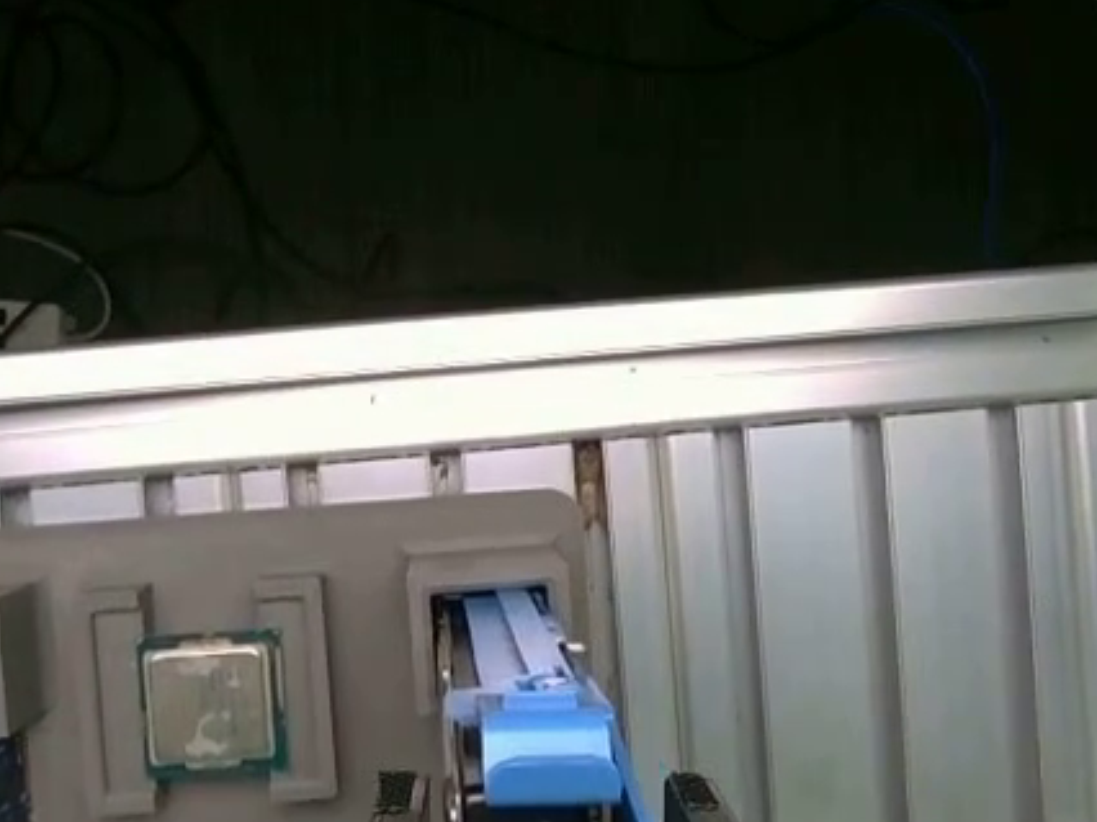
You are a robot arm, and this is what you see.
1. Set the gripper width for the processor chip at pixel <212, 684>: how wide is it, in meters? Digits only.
0.035
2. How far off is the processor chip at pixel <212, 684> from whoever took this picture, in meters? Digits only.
0.262
